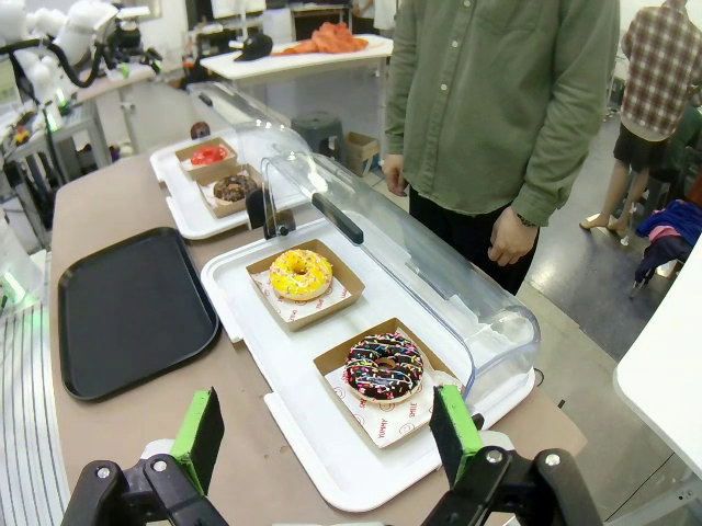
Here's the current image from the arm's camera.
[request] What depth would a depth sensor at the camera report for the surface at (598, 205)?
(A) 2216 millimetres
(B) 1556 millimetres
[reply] (A)
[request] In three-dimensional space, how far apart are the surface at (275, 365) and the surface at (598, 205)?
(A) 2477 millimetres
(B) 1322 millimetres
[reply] (A)
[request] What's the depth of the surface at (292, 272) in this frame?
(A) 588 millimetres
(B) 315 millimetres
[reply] (A)
